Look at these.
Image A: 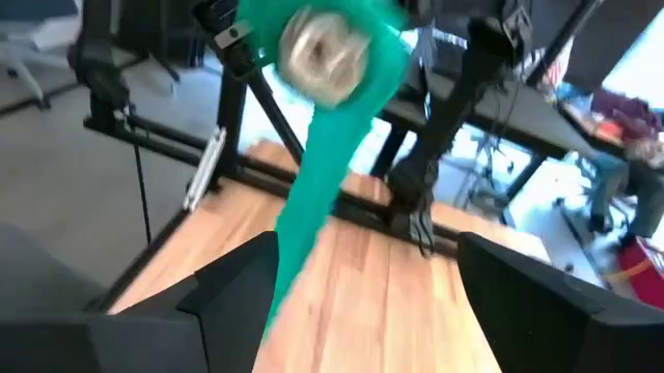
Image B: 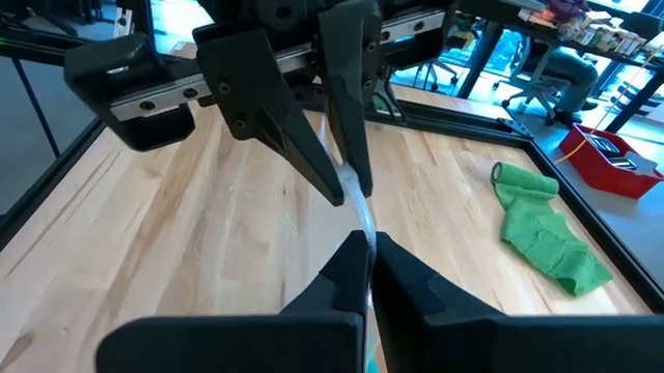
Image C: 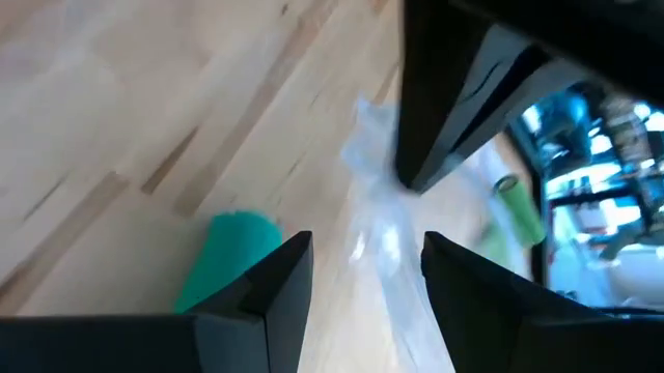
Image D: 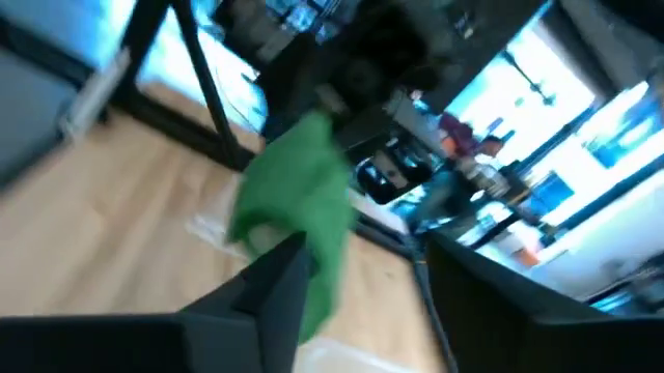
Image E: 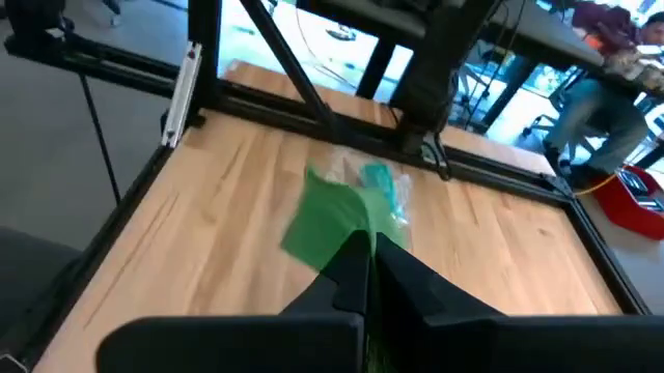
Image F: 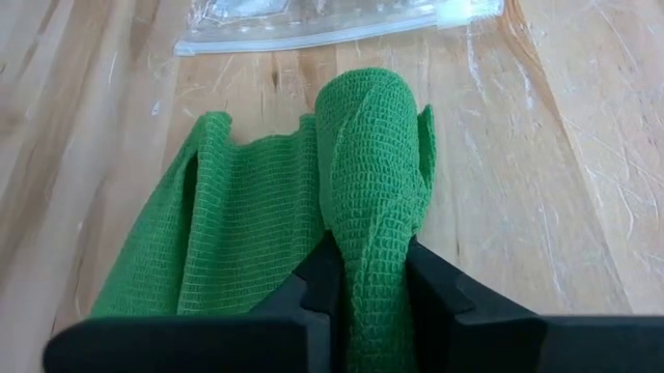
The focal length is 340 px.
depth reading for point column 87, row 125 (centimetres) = 17.7
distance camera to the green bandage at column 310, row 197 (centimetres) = 13.2
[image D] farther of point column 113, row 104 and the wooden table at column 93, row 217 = point column 113, row 104
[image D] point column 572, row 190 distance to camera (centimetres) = 352.1
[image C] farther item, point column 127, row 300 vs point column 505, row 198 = point column 505, row 198
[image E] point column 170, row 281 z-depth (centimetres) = 34.7
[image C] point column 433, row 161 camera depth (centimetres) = 10.3
